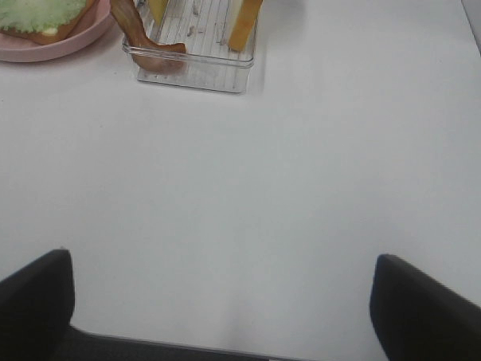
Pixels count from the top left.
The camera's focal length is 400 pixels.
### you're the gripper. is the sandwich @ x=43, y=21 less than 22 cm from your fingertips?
no

